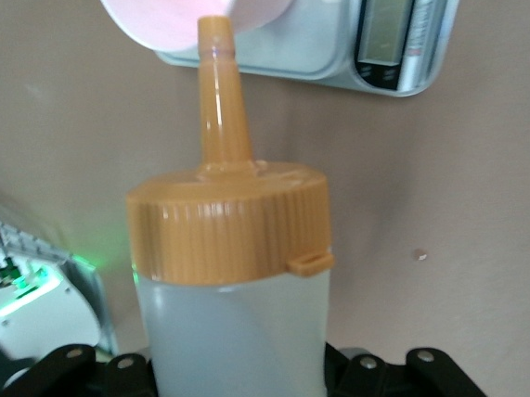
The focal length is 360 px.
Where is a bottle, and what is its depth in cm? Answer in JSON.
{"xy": [231, 234], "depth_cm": 9.1}
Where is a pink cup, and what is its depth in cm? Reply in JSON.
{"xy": [157, 6], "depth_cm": 15.7}
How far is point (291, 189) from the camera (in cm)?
26.0
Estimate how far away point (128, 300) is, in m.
0.493
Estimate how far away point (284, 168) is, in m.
0.304
